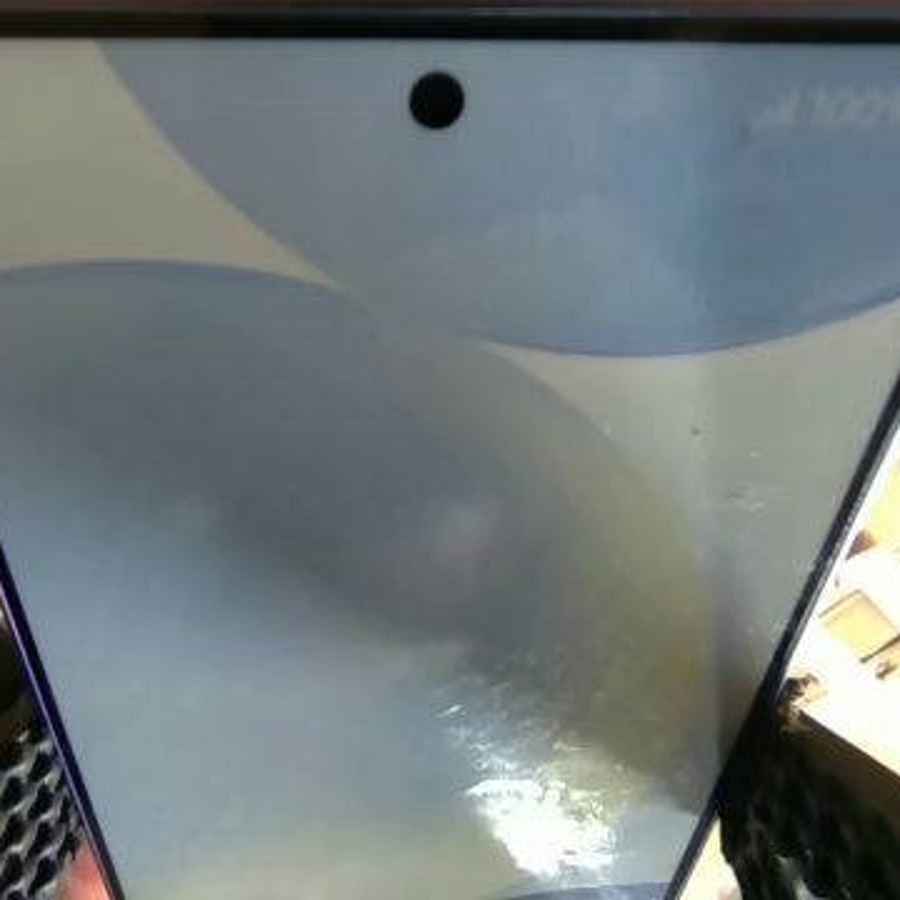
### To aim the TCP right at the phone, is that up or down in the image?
up

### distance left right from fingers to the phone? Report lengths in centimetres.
0.5 to the right

